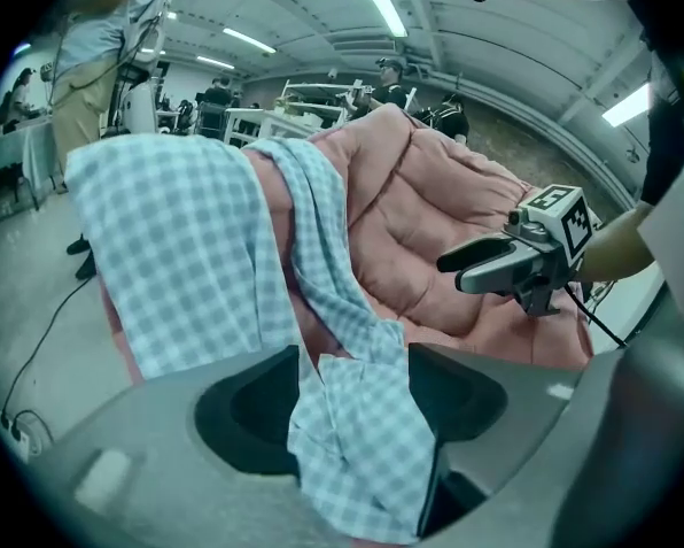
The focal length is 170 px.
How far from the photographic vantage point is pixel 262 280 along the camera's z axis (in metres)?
0.158

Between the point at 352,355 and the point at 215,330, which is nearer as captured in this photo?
the point at 215,330

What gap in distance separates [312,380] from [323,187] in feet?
0.851

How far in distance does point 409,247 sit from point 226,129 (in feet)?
6.230

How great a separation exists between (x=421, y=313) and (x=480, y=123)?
10.379 ft

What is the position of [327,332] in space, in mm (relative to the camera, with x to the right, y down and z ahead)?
(-23, 91, 264)

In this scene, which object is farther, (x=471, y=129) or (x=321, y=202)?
(x=471, y=129)

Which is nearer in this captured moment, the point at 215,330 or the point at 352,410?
the point at 215,330

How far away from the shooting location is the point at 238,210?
0.468ft

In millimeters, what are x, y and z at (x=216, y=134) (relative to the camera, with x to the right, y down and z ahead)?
(-2083, -2184, 1976)

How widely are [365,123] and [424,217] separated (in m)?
0.269

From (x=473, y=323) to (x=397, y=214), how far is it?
0.953ft

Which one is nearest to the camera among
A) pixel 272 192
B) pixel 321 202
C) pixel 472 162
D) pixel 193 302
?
pixel 193 302

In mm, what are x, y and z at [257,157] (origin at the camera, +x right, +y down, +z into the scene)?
(-109, -144, 183)

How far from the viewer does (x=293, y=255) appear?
232 mm

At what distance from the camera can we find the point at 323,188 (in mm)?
239

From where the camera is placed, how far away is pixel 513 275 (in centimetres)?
14.3

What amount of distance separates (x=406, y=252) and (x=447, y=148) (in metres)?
0.307

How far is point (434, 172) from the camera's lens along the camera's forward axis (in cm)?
36.5

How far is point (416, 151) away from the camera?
37.4 centimetres

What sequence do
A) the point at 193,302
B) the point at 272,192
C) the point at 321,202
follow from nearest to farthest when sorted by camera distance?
the point at 193,302, the point at 272,192, the point at 321,202

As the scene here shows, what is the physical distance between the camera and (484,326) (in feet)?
0.832

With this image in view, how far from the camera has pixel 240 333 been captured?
139 mm
